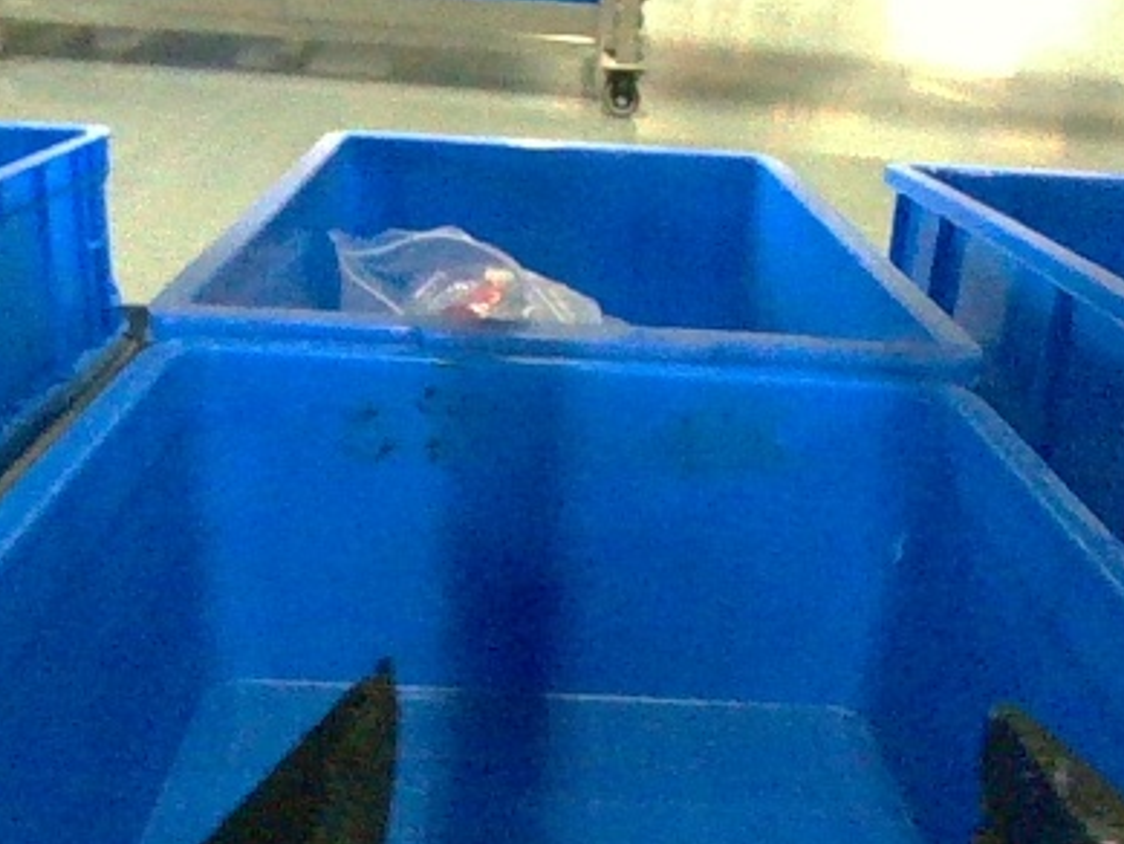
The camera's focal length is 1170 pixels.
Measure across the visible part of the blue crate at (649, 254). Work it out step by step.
True span ≈ 34.5 cm
Edges: (231, 230), (894, 269)
Span in pixels = sqrt((894 - 231)^2 + (269 - 230)^2) = 664 px
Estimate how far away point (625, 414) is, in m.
0.464
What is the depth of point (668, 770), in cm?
48.0
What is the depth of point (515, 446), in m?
0.468
